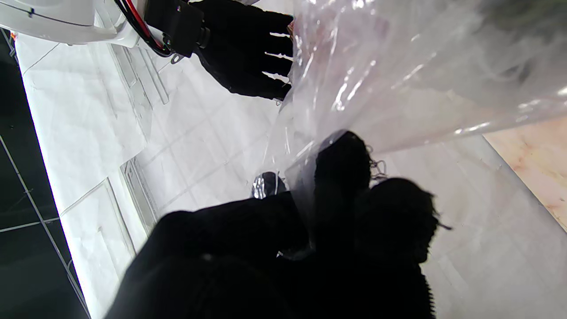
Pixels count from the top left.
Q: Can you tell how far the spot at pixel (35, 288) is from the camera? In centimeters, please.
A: 143.1
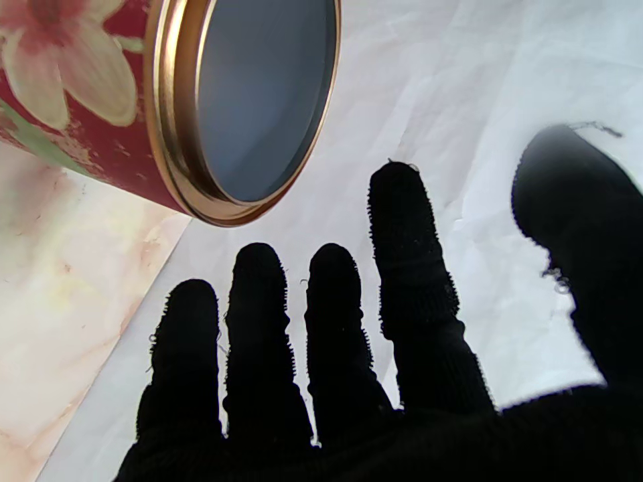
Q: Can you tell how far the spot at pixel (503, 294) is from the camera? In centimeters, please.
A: 28.6
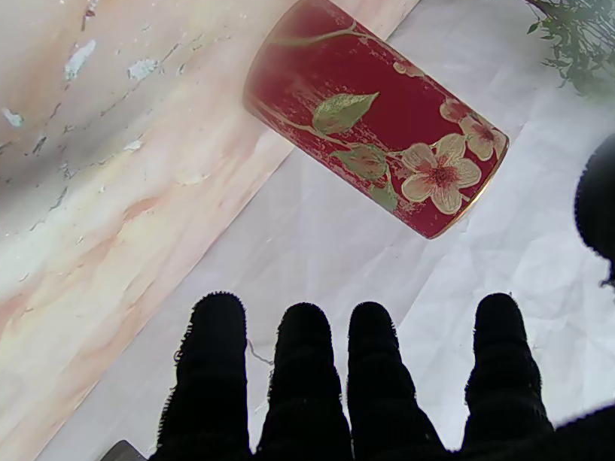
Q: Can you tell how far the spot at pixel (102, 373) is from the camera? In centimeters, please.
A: 44.4
